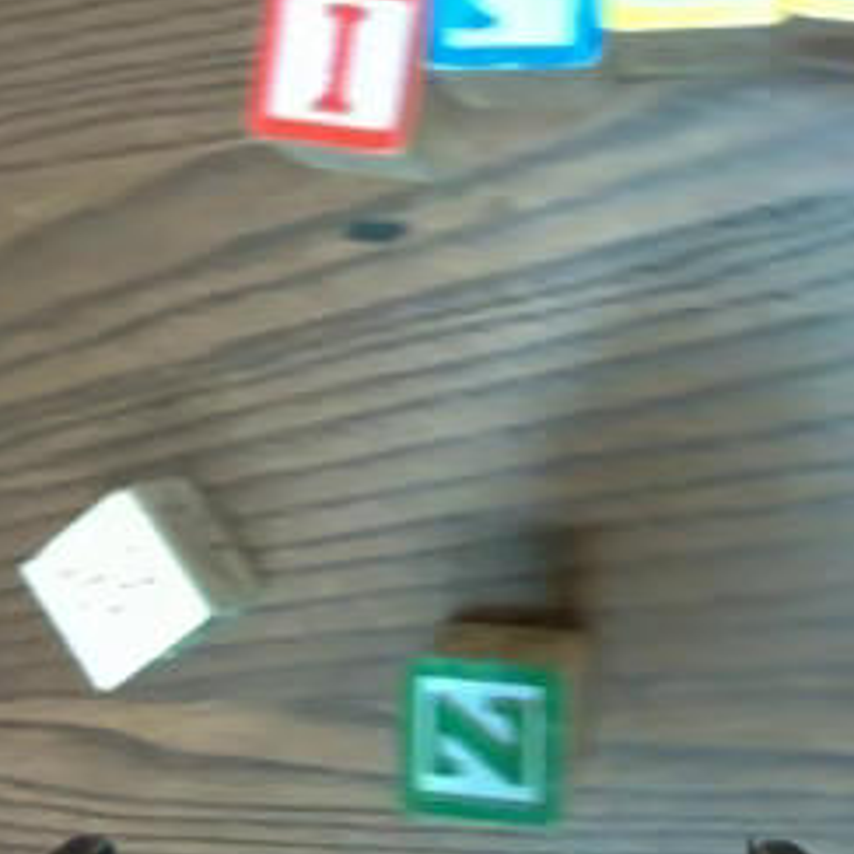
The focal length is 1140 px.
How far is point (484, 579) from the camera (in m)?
0.234
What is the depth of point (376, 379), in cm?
23.6
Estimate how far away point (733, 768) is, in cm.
22.4
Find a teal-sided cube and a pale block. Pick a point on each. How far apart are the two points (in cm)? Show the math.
Teal-sided cube: pixel (491, 694), depth ≈ 20.4 cm
Pale block: pixel (141, 575), depth ≈ 22.1 cm
Offset across the image ≈ 7.0 cm
Depth offset = 22.1 - 20.4 = 1.7 cm
Straight-line distance = sqrt(offset across the image^2 + depth offset^2) = sqrt(7.0^2 + 1.7^2) = 7.2 cm
